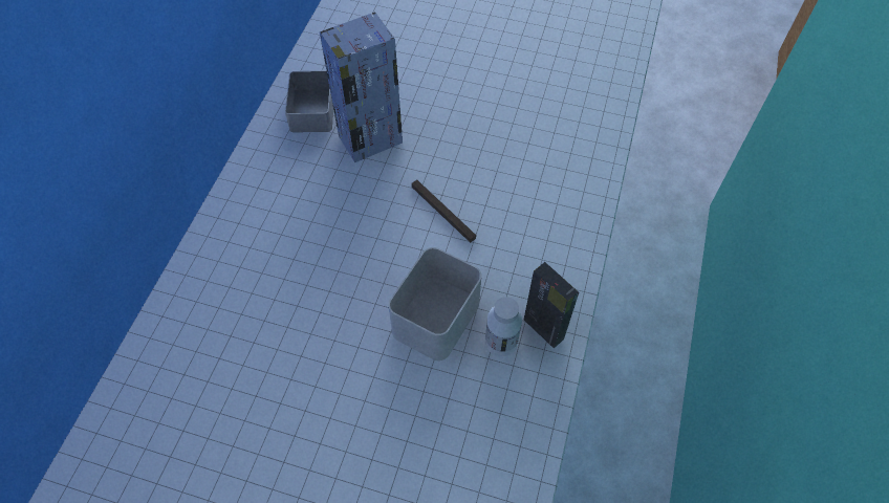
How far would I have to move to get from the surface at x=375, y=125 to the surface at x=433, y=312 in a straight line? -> 298 mm
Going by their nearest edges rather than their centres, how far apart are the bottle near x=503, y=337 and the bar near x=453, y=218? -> 137 mm
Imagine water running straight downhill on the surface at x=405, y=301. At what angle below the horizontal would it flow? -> 89°
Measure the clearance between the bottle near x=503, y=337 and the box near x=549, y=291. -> 22 mm
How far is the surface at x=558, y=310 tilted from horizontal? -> 90°
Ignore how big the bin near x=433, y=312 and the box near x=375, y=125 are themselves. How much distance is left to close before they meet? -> 233 mm
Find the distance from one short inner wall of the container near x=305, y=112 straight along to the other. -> 88 mm
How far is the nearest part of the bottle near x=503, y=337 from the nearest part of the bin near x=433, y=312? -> 28 mm
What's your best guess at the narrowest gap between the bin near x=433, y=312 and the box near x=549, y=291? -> 63 mm
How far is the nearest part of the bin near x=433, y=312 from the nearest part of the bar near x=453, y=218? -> 72 mm
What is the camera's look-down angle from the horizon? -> 58°
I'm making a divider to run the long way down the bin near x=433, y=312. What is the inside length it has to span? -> 106 mm
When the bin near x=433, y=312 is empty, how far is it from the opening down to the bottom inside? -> 74 mm
